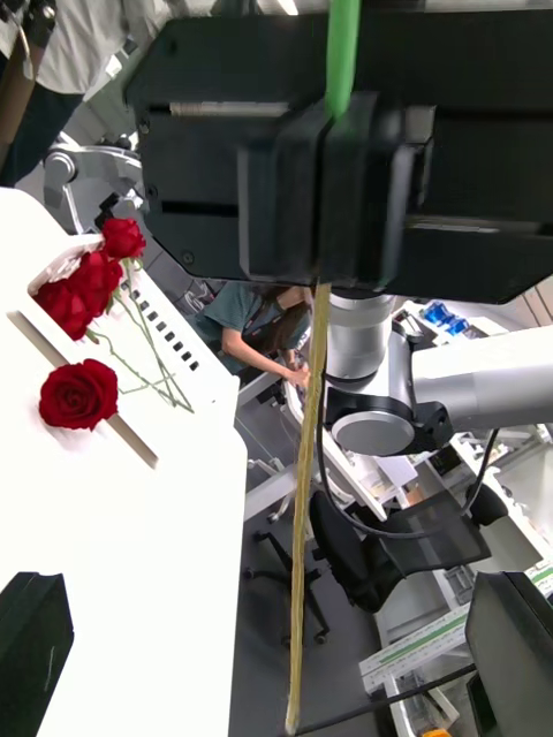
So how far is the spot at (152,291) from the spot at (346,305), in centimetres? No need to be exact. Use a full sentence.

The Euclidean distance from the spot at (152,291) to the spot at (346,305) measures 58 centimetres.

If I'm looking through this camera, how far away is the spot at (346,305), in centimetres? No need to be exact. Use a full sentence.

In this image, the depth of the spot at (346,305) is roughly 36 centimetres.

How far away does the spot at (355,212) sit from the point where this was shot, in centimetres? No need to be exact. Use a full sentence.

Relative to the camera, the spot at (355,212) sits at a depth of 9 centimetres.

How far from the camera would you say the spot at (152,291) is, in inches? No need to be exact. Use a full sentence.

The spot at (152,291) appears at a camera distance of 34 inches.

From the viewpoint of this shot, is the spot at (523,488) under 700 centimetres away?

Yes.

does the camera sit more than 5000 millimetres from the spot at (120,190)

No.

